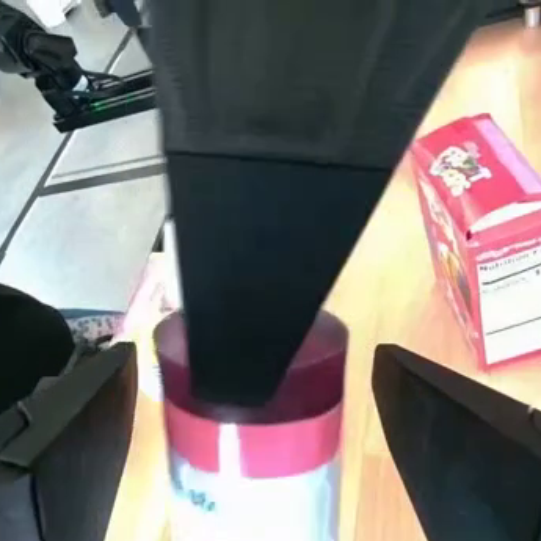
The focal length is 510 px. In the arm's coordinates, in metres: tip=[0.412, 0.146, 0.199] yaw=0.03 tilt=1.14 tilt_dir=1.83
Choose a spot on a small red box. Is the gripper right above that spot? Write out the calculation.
Small red box: pixel (493, 236)
Spot straight below the gripper: below the picture
Offset right in the picture ~ 0.072 m
Offset up in the picture ~ 0.092 m
Picture right, in the arm's axes = (cos(yaw), sin(yaw)) = (cos(0.03), sin(0.03)) = (1.000, 0.030)
Picture up, in the arm's axes = (-sin(yaw), cos(yaw)) = (-0.030, 1.000)
Move = offset right * picture right + offset up * picture up = 0.072 * (1.000, 0.030) + 0.092 * (-0.030, 1.000) = (0.069, 0.094) m
Goal = tip + move = (0.412, 0.146) + (0.069, 0.094) = (0.481, 0.240) m
Distance to move = sqrt(0.069**2 + 0.094**2) = 0.117 m
Lined up (within 0.02 m)? 0.117 >= 0.02, so no
